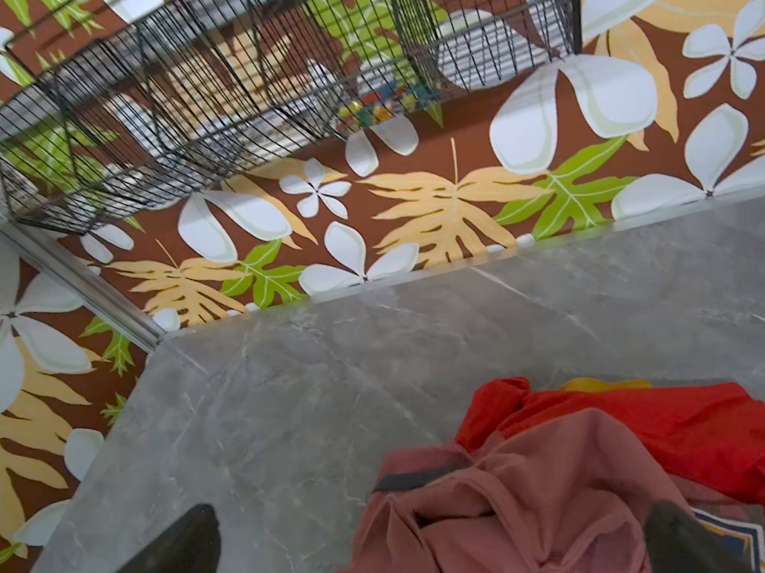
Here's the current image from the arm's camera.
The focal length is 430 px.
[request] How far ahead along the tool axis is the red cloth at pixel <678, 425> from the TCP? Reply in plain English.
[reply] About 18.7 centimetres along the axis.
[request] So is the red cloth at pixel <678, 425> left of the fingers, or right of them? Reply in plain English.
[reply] From what I can see, right.
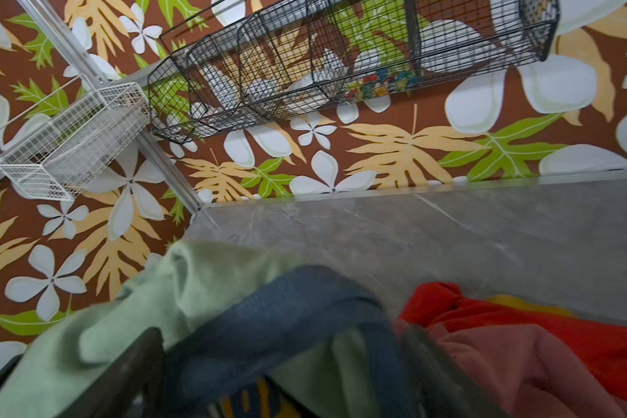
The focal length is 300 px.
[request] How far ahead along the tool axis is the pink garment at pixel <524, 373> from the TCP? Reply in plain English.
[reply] About 8.3 centimetres along the axis.
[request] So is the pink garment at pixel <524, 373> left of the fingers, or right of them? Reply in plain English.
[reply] From what I can see, right.
